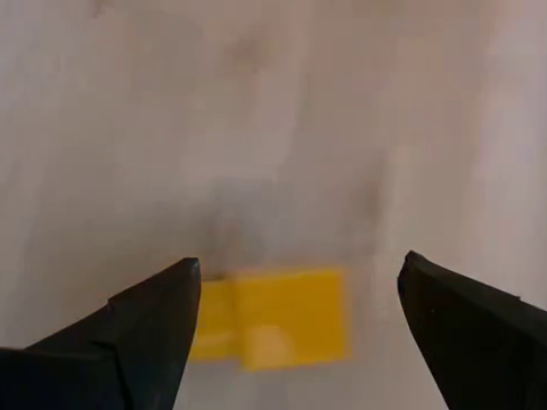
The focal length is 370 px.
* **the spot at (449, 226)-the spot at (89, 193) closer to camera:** the spot at (89, 193)
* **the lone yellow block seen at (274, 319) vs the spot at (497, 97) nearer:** the lone yellow block seen at (274, 319)
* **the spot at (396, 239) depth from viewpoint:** 16.5 centimeters
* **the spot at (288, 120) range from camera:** 15.7 centimeters
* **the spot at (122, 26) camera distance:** 14.3 centimeters
